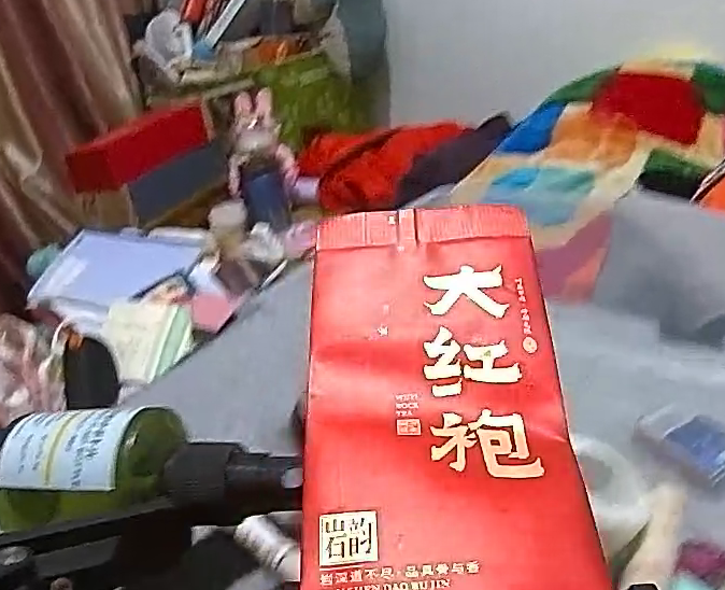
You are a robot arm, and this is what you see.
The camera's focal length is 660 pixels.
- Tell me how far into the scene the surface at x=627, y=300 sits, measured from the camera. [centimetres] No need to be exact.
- About 35 centimetres.
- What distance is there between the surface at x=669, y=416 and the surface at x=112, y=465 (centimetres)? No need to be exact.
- Straight line: 16 centimetres.
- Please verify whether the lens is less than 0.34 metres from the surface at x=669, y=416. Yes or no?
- Yes
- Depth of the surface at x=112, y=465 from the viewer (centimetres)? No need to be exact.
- Somewhere near 15 centimetres.
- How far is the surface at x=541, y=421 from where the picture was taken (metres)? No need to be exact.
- About 0.13 metres from the camera.
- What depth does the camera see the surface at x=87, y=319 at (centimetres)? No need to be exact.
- About 91 centimetres from the camera.
